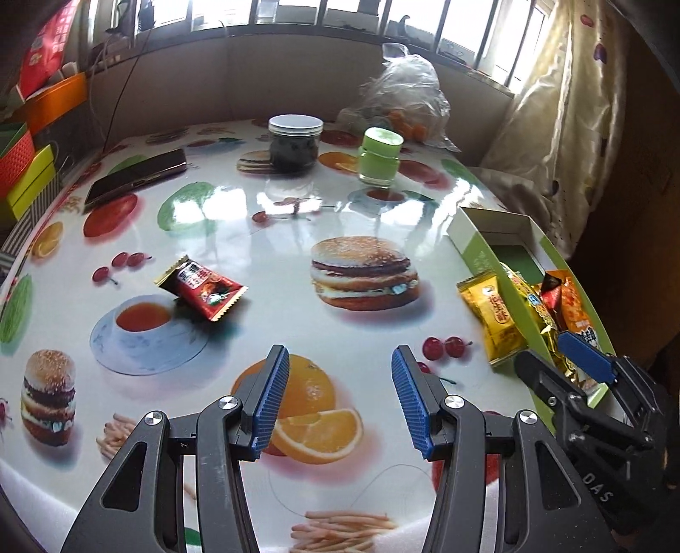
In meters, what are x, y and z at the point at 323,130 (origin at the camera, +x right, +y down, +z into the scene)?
(-0.027, -0.288, 0.426)

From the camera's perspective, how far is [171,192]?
0.817ft

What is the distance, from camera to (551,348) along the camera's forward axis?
147 millimetres

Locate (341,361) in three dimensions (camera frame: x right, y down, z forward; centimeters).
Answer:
(0.2, 4.9, 16.6)

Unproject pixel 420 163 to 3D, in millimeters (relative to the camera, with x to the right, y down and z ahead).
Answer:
(142, -211, 398)

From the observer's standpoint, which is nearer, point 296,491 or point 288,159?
point 296,491

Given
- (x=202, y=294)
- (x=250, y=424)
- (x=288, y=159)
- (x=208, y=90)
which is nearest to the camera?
(x=250, y=424)

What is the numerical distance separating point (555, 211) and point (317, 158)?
1.975ft

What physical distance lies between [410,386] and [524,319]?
0.518 feet

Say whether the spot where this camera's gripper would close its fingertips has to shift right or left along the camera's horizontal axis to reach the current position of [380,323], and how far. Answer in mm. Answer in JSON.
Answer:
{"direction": "right", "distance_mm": 31}

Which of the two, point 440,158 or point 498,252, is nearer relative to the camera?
point 498,252

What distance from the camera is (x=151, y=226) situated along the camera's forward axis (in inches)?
8.36

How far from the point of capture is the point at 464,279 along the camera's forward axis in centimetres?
23.3

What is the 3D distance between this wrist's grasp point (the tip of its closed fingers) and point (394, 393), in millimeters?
57

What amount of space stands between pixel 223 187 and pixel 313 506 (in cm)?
30.6

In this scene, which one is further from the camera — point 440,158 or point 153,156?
point 440,158

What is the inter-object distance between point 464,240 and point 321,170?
19.9cm

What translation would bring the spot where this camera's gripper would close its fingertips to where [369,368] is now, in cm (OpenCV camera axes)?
(2.1, 1.9, 3.5)

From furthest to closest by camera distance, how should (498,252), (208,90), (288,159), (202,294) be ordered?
(208,90)
(288,159)
(498,252)
(202,294)

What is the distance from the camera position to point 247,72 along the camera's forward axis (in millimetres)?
377

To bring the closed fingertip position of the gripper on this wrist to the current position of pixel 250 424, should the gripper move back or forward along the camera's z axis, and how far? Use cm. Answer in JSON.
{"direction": "back", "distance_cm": 6.0}

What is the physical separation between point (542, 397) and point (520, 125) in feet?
2.53

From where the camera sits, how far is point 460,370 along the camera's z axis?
173 mm

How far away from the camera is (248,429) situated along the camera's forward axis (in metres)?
0.07

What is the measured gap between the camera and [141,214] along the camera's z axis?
0.722 feet

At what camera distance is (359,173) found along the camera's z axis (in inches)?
12.29

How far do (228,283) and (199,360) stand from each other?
5.9 centimetres
